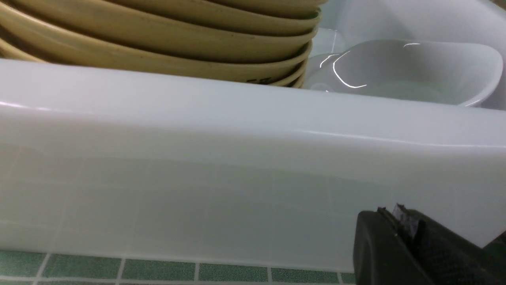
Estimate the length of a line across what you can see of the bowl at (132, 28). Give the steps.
Actual size ≈ 12.7 cm
Opposite edges: (34, 14), (299, 49)
Size in the image = √((299 − 34)² + (49 − 14)²) = 267 px
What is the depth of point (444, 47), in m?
0.271
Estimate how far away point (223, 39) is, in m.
0.158
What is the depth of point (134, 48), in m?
0.155
